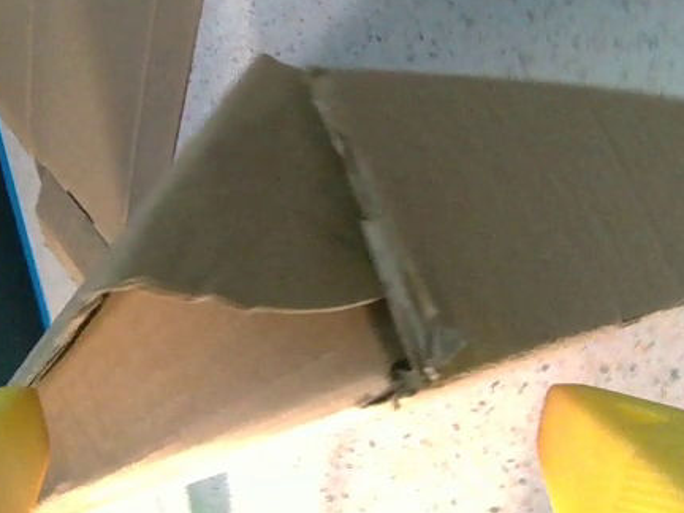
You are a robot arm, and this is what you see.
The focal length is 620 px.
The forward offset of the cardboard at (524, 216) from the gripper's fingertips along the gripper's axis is 3.0 centimetres.
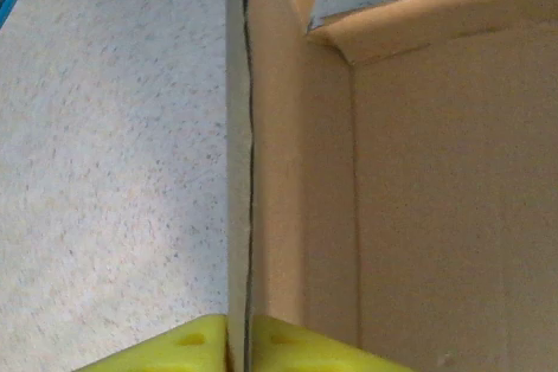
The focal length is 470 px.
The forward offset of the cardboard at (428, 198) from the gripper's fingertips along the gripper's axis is 17.3 centimetres.
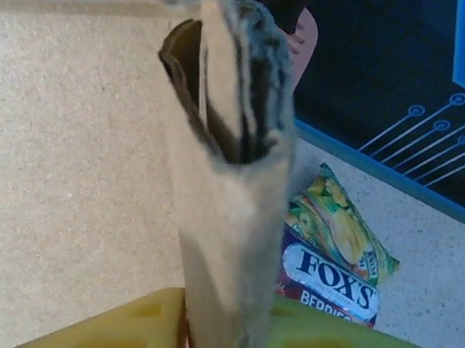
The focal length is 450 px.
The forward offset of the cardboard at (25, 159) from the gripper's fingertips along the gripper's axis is 3.1 centimetres.
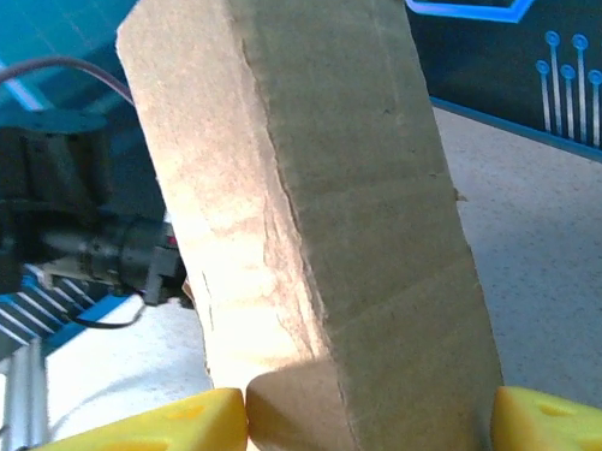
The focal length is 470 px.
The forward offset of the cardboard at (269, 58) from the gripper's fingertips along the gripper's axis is 1.6 centimetres.
